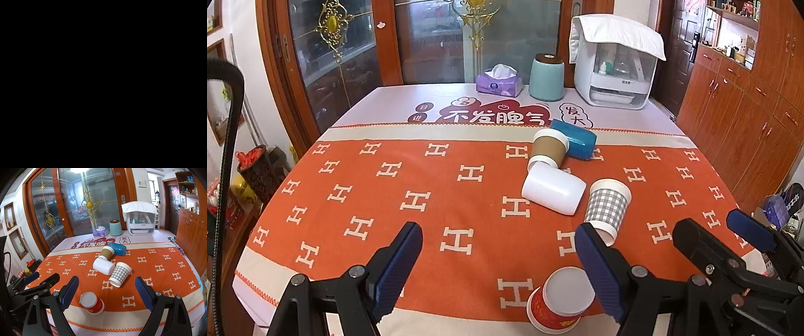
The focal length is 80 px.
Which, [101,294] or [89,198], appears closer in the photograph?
[101,294]

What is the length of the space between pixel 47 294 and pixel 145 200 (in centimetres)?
94.2

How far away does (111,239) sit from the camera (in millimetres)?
684

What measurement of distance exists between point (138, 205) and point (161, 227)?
321.4cm

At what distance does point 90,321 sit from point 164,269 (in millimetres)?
421

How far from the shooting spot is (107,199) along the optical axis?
2.203ft

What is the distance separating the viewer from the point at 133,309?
233 millimetres

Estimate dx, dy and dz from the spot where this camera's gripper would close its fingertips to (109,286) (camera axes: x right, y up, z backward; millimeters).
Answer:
(10, -93, -201)

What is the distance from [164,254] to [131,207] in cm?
43.4

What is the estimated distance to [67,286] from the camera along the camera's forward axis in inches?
3.34

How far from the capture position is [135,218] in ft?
1.953

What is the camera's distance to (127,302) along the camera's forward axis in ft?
0.843

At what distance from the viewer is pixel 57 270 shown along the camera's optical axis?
1.514 ft

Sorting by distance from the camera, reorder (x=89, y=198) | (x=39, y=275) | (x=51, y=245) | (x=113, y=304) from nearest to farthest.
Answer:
1. (x=113, y=304)
2. (x=39, y=275)
3. (x=89, y=198)
4. (x=51, y=245)

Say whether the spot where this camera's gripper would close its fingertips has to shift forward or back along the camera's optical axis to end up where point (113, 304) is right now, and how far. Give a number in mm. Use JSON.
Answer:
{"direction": "forward", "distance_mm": 132}

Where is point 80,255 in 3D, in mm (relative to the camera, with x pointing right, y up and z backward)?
(-196, 11, -562)

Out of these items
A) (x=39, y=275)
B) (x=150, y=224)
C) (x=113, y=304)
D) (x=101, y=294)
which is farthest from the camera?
(x=150, y=224)

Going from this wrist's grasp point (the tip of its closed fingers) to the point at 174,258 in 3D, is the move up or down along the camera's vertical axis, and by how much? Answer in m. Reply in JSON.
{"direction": "up", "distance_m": 0.025}

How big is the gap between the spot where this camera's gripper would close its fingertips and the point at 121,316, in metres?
0.202

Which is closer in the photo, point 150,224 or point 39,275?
point 39,275

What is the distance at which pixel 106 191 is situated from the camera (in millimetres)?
611

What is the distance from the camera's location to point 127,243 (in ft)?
1.915

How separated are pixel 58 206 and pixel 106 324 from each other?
1139mm

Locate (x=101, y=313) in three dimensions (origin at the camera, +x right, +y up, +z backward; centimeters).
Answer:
(-2.0, -20.8, -23.9)

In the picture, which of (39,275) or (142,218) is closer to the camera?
(39,275)

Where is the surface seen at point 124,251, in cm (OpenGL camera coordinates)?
(10.4, 3.2, -46.4)

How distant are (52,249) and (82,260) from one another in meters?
1.378
